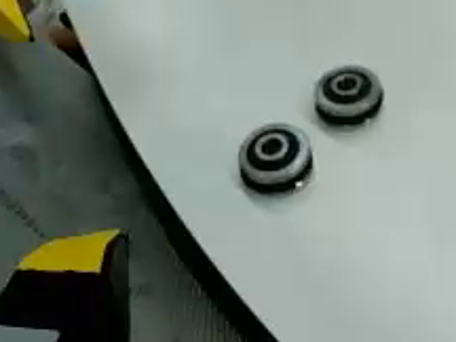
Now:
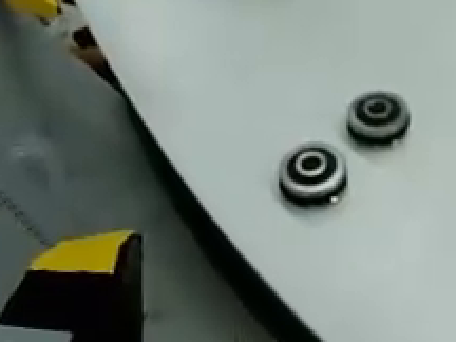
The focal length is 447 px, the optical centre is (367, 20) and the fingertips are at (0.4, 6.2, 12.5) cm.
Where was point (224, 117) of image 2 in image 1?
[192, 97]
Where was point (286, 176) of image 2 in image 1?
[245, 161]
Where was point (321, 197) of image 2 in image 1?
[285, 182]
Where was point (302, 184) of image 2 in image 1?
[263, 169]
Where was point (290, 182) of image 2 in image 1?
[250, 167]
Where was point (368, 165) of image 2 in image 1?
[337, 146]
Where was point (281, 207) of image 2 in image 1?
[242, 195]
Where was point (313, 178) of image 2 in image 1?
[274, 162]
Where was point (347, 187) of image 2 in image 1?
[312, 171]
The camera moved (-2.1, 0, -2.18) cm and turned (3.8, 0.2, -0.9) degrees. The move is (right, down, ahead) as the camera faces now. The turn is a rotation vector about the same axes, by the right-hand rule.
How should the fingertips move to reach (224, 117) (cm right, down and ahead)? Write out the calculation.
Match in image 1: (192, 97)
Lens distortion: too large to triangulate
Estimated depth: about 32.8 cm
Right of the camera: about -11.0 cm
Down from the camera: about 7.5 cm
Offset = (right, down, depth) - fingertips = (-11.0, 7.5, 32.8) - (0.4, 6.2, 12.5) = (-11.4, 1.3, 20.3) cm
Would closing now pinch that exact spot? no
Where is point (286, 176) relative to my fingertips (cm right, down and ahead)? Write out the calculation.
Match in image 1: (245, 161)
Lens distortion: significant, but it mostly cancels in the depth
Corrected for the turn = (245, 161) rotated by (-3.8, -0.2, 0.9) degrees = (238, 192)
Parallax in x = 238 - 286 = -48 px
Pixels from centre = 238 - 367 = -129 px
Depth = (focal length * move right - pixels from centre * move ahead) / parallax = (447 * (-2.1) - (-129) * (-2.18)) / (-48) = (-938.7 - 281.22) / (-48) = -1219.92 / (-48) = 25.4 cm
Right of the camera: about -4.9 cm
Down from the camera: about 9.3 cm
Offset = (right, down, depth) - fingertips = (-4.9, 9.3, 25.4) - (0.4, 6.2, 12.5) = (-5.3, 3.1, 12.9) cm
Would closing now pinch that exact spot? no
